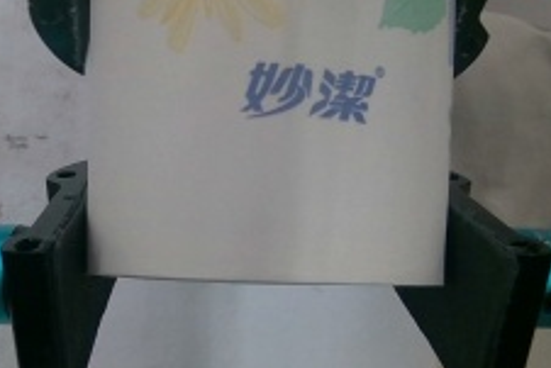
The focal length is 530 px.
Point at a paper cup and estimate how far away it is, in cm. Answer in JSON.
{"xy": [271, 62], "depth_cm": 5.6}
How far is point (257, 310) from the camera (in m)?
0.201
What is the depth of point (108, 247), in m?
0.064
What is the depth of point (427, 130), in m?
0.062
